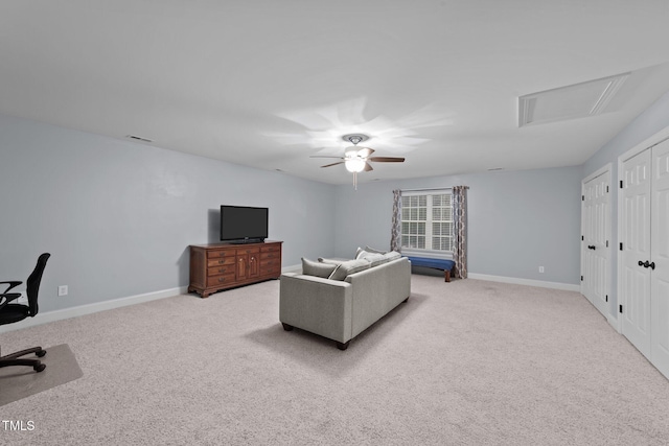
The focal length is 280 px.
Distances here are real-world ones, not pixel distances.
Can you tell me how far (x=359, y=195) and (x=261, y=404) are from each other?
635cm

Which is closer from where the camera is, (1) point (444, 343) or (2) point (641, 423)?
(2) point (641, 423)

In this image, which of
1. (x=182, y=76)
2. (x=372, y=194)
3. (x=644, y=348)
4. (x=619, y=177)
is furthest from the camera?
(x=372, y=194)

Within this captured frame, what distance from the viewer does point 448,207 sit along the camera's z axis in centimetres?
661

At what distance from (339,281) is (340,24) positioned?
7.27 ft

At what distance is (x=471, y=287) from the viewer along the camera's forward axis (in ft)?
17.5

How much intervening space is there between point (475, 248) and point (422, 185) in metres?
1.87

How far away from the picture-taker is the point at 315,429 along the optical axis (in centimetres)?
169

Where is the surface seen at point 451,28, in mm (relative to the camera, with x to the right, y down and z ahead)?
(647, -1079, 1544)

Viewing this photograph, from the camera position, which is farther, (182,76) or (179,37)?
(182,76)

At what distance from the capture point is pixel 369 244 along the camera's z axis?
7656 millimetres

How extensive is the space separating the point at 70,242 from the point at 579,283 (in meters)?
8.01

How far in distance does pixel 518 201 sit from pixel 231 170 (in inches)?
228

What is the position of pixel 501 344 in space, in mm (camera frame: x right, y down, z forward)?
(1734, 1261, 2895)

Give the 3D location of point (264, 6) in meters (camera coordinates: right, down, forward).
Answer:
(-0.35, -1.10, 1.41)

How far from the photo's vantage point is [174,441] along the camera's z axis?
5.22 feet

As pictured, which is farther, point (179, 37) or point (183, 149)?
point (183, 149)

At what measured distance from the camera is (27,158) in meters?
3.18

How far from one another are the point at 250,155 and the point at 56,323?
10.8 feet

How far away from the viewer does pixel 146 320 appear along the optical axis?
346cm

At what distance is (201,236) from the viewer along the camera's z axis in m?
4.98

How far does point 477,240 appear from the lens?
6.14 metres

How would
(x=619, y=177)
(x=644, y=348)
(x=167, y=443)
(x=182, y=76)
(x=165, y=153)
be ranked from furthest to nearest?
(x=165, y=153)
(x=619, y=177)
(x=644, y=348)
(x=182, y=76)
(x=167, y=443)
